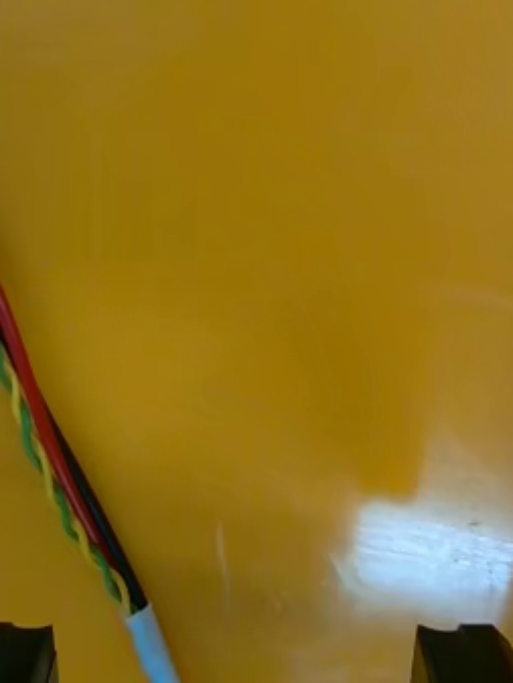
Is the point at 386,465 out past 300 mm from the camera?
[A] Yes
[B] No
[B]
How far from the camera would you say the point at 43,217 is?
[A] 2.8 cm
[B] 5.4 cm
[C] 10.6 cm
[C]
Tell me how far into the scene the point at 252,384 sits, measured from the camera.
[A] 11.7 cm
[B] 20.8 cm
[A]
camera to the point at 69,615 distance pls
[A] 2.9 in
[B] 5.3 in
[B]
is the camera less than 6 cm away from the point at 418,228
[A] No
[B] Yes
[A]
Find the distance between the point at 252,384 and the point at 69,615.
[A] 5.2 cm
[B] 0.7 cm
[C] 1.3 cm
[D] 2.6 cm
[A]
